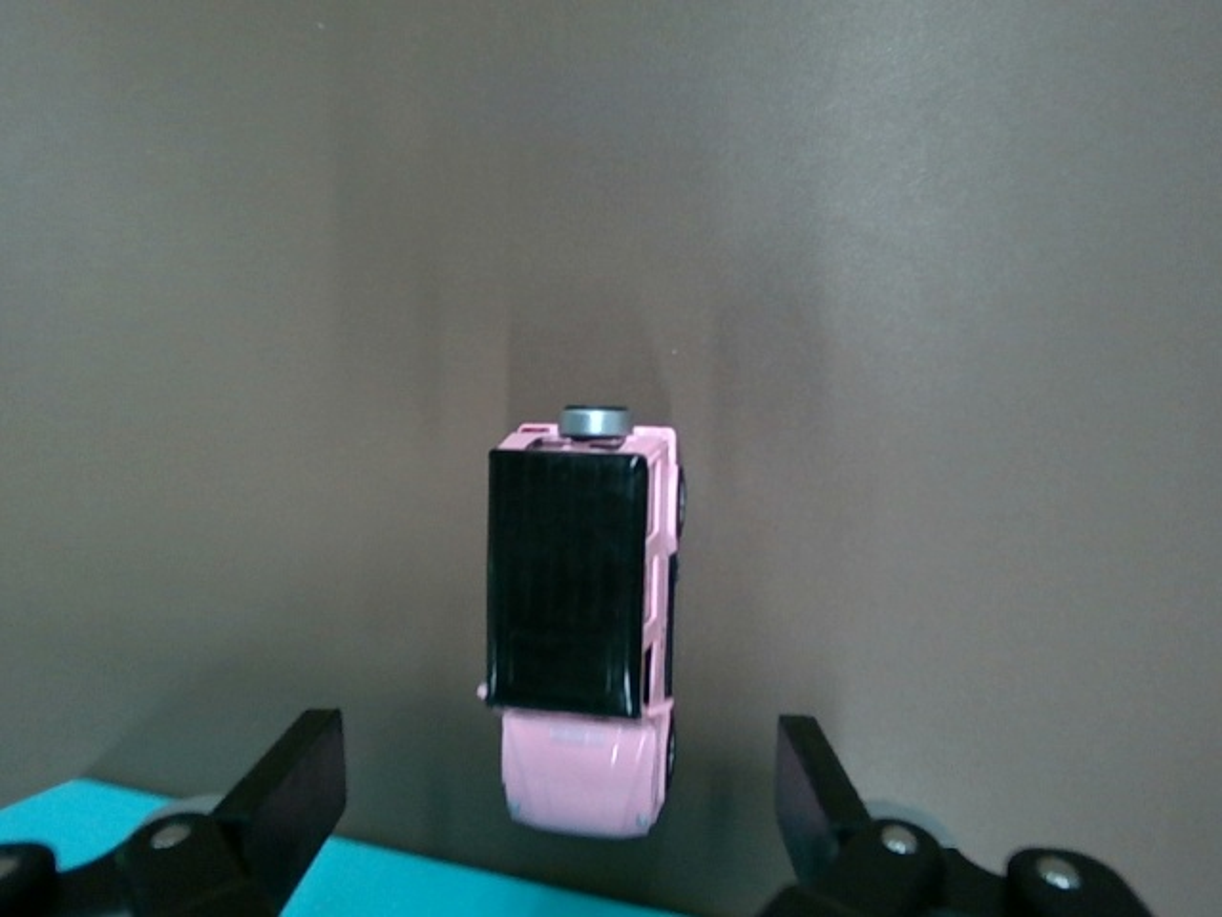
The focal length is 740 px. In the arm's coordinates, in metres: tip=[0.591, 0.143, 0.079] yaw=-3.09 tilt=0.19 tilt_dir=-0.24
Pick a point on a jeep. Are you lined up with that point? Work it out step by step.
Jeep: at (577, 640)
Going straight down, the gripper lands at: (589, 690)
Error right in the picture ≈ -0.003 m
Error up in the picture ≈ 0.013 m
Picture right, in the arm's axes = (cos(yaw), sin(yaw)) = (cos(-3.09), sin(-3.09)) = (-0.999, -0.052)
Picture up, in the arm's axes = (-sin(yaw), cos(yaw)) = (0.052, -0.999)
Move = error right × picture right + error up × picture up = -0.003 × (-0.999, -0.052) + 0.013 × (0.052, -0.999) = (0.004, -0.013) m
New position = tip + move = (0.591, 0.143) + (0.004, -0.013) = (0.595, 0.130) m
Distance to move = √(0.004² + (-0.013)²) = 0.014 m
Lined up (within 0.02 m)? 0.014 < 0.02, so yes
